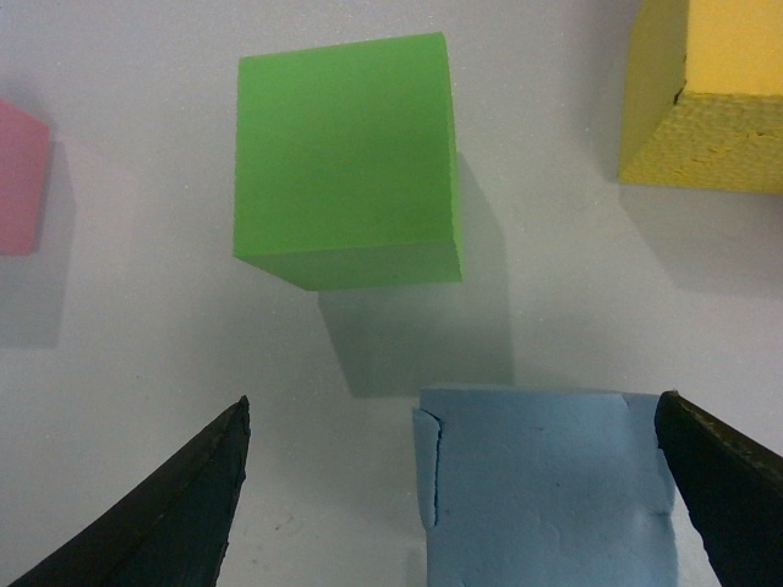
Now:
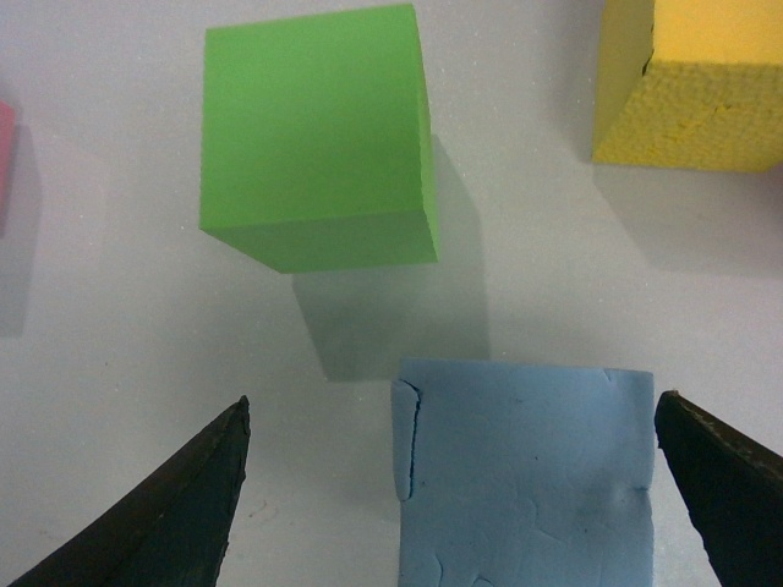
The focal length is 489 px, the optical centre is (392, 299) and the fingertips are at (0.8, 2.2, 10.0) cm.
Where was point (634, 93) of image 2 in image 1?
[664, 121]
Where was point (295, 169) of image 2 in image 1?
[326, 198]
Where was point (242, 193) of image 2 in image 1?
[275, 222]
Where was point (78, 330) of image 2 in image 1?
[110, 343]
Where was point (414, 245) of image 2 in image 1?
[440, 268]
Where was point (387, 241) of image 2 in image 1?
[414, 265]
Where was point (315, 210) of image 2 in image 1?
[346, 240]
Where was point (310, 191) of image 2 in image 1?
[341, 220]
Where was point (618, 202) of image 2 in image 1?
[644, 222]
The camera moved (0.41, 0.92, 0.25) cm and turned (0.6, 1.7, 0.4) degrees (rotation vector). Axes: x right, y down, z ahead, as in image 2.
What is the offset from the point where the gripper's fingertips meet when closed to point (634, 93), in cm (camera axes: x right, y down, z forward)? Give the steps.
In image 1: (664, 121)
Lens distortion: small
Corrected for the turn = (664, 121) rotated by (-0.6, -1.7, -0.4) degrees = (643, 128)
Disparity in y = 128 - 93 = 35 px
Pixels from centre = 128 - 299 = -171 px
Depth = (focal length * move down - pixels from centre * move ahead) / disparity = (489 * 0.92 - (-171) * 0.25) / 35 = (449.88 - (-42.75)) / 35 = 492.63 / 35 = 14.1 cm
Right of the camera = (x - centre x) * depth / focal length = (634 - 392) * 14.1 / 489 = 7.0 cm
Down from the camera = (y - centre y) * depth / focal length = (93 - 299) * 14.1 / 489 = -5.9 cm
Offset = (right, down, depth) - fingertips = (7.0, -5.9, 14.1) - (0.8, 2.2, 10.0) = (6.2, -8.1, 4.1) cm
Between the fingers? no
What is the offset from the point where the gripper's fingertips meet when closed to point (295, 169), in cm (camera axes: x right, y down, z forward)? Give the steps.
In image 1: (326, 198)
Lens distortion: small
Corrected for the turn = (326, 198) rotated by (-0.6, -1.7, -0.4) degrees = (311, 203)
Disparity in y = 203 - 169 = 34 px
Pixels from centre = 203 - 299 = -96 px
Depth = (focal length * move down - pixels from centre * move ahead) / disparity = (489 * 0.92 - (-96) * 0.25) / 34 = (449.88 - (-24)) / 34 = 473.88 / 34 = 13.9 cm
Right of the camera = (x - centre x) * depth / focal length = (295 - 392) * 13.9 / 489 = -2.8 cm
Down from the camera = (y - centre y) * depth / focal length = (169 - 299) * 13.9 / 489 = -3.7 cm
Offset = (right, down, depth) - fingertips = (-2.8, -3.7, 13.9) - (0.8, 2.2, 10.0) = (-3.6, -5.9, 3.9) cm
Between the fingers? no
